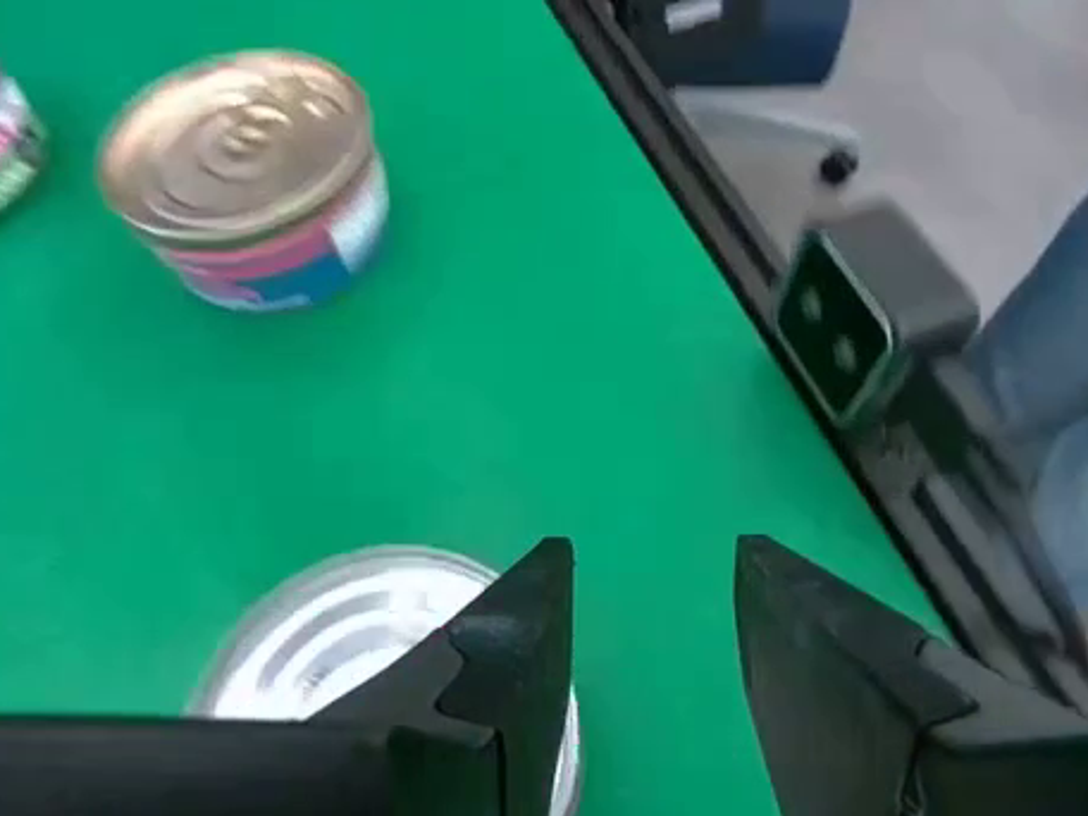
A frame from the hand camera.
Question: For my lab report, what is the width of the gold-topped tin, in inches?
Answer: 3.3 inches

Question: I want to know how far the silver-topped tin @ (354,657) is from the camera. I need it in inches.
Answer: 6.7 inches

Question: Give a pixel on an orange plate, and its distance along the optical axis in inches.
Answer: No orange plate in view

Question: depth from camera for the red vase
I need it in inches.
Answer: No red vase in view

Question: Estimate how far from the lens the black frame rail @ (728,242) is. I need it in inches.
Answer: 10.4 inches

